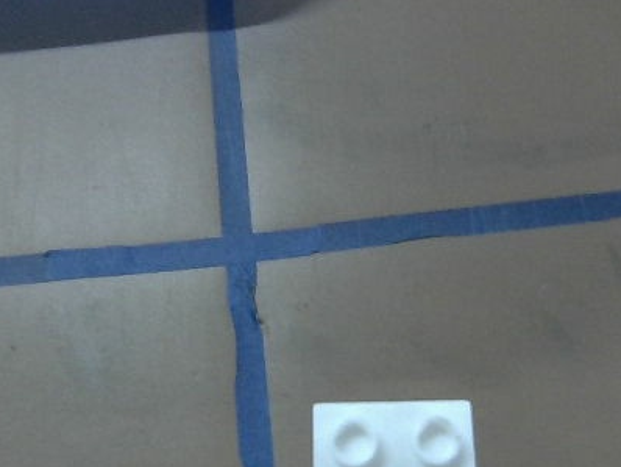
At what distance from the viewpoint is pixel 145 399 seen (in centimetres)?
22.0

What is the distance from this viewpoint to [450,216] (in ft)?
0.780

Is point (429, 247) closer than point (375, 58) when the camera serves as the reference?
Yes

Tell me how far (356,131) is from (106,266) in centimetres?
9.4

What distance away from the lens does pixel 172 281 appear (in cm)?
23.4

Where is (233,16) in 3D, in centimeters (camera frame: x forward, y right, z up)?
(27.0, -2.8, 7.9)

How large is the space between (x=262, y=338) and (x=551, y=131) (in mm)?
121

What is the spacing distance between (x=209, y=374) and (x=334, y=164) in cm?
8.1

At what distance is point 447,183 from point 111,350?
0.121m

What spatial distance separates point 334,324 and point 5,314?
104 millimetres

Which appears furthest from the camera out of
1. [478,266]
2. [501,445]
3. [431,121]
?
[431,121]

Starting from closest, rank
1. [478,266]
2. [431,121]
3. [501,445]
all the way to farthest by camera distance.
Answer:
1. [501,445]
2. [478,266]
3. [431,121]

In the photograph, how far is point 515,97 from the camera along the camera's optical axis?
25.4 centimetres

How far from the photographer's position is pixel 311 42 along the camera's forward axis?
0.265 m

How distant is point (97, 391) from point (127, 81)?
0.109 meters

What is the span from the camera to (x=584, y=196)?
238 mm

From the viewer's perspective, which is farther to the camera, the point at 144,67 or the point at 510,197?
the point at 144,67

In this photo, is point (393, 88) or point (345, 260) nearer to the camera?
point (345, 260)

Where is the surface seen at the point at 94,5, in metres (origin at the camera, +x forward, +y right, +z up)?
(0.274, -0.079, 0.083)

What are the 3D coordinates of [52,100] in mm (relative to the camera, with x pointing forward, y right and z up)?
(260, -90, 46)

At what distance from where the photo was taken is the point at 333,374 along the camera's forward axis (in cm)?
22.0

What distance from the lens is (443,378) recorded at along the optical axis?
0.716ft

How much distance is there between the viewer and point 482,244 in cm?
23.4
